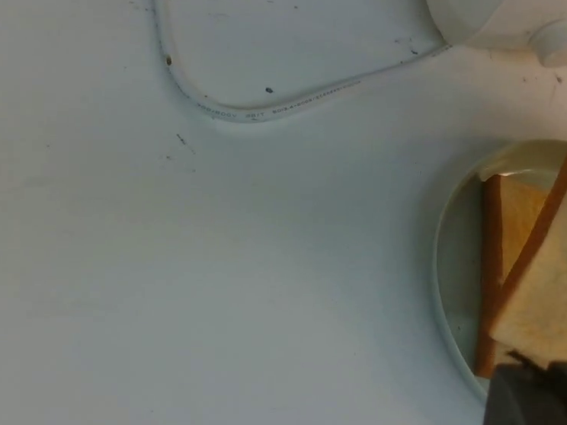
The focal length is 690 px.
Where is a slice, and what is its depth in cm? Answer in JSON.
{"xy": [512, 197], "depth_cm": 38.7}
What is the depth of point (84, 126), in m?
0.345
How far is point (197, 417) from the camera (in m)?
0.313
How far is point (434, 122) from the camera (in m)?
0.423
